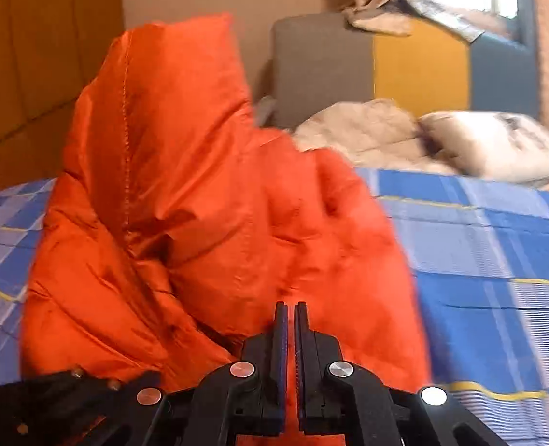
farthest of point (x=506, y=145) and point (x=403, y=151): Point (x=403, y=151).
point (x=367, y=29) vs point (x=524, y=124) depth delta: 0.20m.
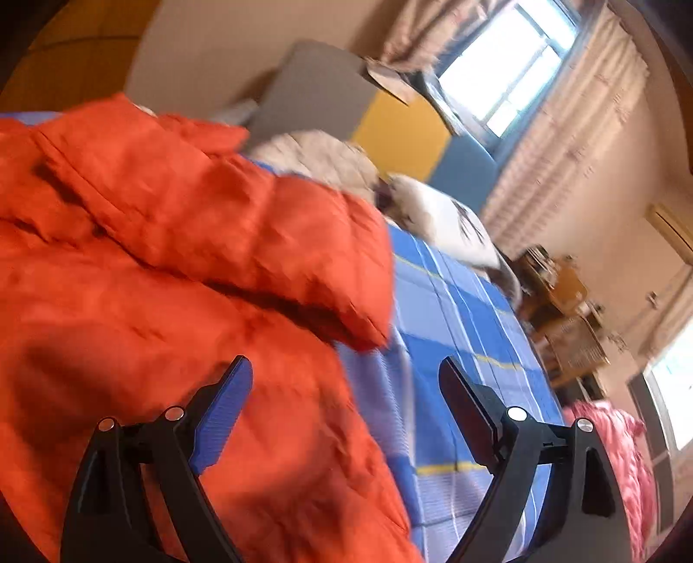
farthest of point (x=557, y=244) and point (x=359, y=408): Point (x=557, y=244).
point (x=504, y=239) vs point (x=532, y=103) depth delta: 0.49m.
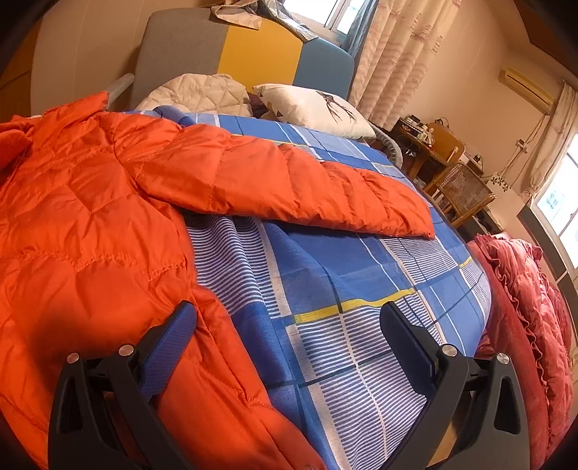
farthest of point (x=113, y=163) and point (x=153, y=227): Point (x=113, y=163).
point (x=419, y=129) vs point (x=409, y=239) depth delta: 1.06m.
